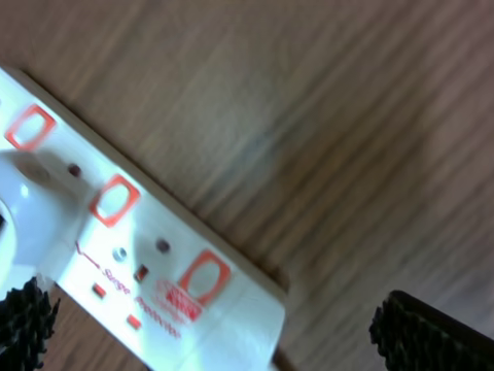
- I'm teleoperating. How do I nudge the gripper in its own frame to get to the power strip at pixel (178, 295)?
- Go 2.0cm to the left, 3.5cm down and 4.2cm forward.
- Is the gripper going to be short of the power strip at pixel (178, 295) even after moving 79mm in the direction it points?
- nope
